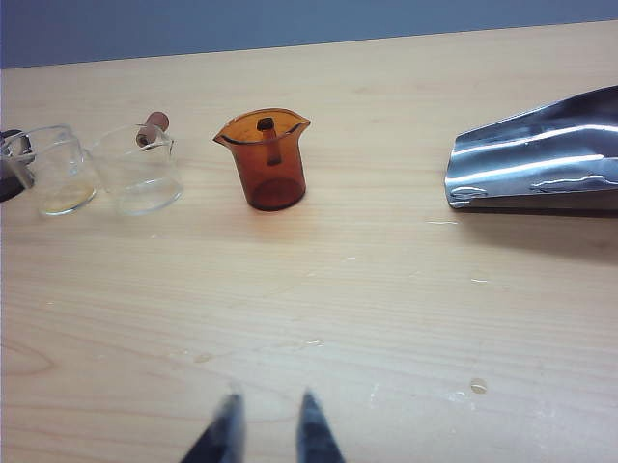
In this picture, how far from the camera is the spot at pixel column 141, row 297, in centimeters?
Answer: 28.9 cm
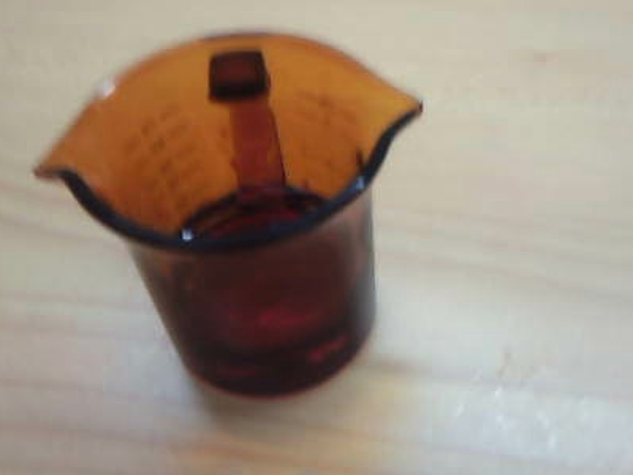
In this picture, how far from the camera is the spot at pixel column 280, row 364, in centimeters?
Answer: 15.3 cm
